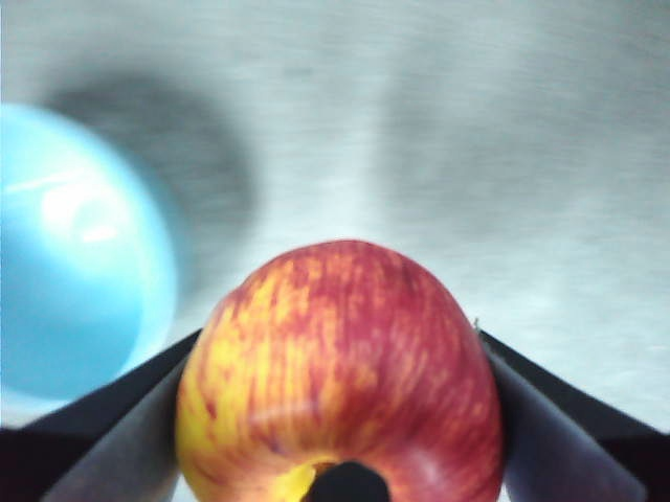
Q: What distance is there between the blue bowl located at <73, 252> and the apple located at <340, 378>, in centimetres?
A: 20.7 cm
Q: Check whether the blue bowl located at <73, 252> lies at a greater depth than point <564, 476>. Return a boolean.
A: True
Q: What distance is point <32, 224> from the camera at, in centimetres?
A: 23.3 cm
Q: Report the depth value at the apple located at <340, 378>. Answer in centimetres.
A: 7.9 cm
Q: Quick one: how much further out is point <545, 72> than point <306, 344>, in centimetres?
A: 11.1 cm
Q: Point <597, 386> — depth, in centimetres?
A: 21.8 cm
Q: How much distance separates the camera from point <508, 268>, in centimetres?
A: 21.2 cm
